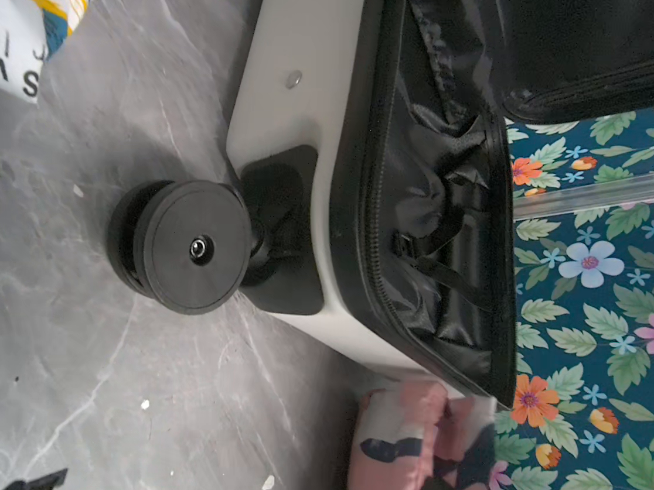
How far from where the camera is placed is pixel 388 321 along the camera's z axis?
0.634ft

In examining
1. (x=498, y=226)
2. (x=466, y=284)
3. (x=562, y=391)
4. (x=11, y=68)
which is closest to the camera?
(x=11, y=68)

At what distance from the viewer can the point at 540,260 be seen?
3.028 ft

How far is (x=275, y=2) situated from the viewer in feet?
0.907

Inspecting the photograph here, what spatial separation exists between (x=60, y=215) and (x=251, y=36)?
202 mm

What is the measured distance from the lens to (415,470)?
29.6 cm

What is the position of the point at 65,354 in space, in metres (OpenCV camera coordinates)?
(-0.114, 0.045, 0.148)

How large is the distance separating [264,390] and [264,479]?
0.179 feet

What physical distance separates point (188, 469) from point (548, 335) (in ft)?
2.692

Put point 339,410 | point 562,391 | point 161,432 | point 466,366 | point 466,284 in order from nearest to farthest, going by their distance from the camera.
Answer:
point 161,432, point 339,410, point 466,366, point 466,284, point 562,391

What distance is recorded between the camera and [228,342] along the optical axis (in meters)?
0.238

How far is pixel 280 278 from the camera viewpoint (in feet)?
0.679

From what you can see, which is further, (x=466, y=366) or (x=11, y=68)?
(x=466, y=366)

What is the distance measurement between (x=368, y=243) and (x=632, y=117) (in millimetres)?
762

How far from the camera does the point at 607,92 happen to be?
0.524 metres

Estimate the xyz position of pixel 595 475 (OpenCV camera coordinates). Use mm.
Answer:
(429, 360, 746)

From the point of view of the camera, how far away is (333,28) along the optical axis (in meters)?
0.221

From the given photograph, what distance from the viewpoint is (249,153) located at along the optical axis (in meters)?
0.235

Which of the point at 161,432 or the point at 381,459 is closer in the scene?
the point at 161,432

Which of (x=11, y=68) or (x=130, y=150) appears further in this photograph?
(x=130, y=150)

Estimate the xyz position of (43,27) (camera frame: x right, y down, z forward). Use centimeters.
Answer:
(-10.7, -7.8, 13.5)

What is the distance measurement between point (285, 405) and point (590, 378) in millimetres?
717

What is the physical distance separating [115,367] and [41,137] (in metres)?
0.104
